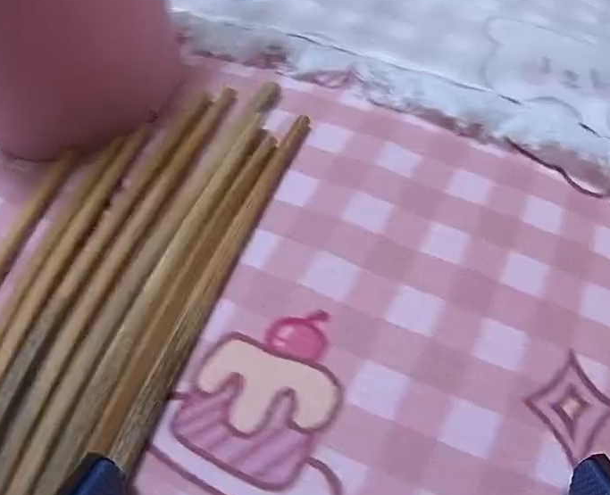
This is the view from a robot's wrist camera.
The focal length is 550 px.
Q1. How far into the scene is the chopsticks at pixel (132,240), counting from the camera?
(A) 286 mm
(B) 81 mm
(C) 152 mm
A1. (C) 152 mm

Q2. I'd like the distance from the camera to the spot at pixel (119,22).
(A) 487 mm
(B) 158 mm
(C) 90 mm
(D) 278 mm
A2. (B) 158 mm

Q3. Is the spot at pixel (407,451) nearer than 60 mm to the camera or not?
(A) No
(B) Yes
A3. (A) No

Q4. So how far away from us is the spot at pixel (492,172) in this picture?
(A) 269 mm
(B) 168 mm
(C) 429 mm
(D) 105 mm
A4. (B) 168 mm

Q5. Distance of the spot at pixel (219,420) from camera < 76 mm?
(A) No
(B) Yes
A5. (A) No

Q6. Looking at this photo, what's the depth of the spot at pixel (554,78)?
(A) 694 mm
(B) 368 mm
(C) 195 mm
(D) 1309 mm
A6. (C) 195 mm

Q7. What's the depth to the spot at pixel (168,34)?
(A) 116 mm
(B) 186 mm
A7. (B) 186 mm

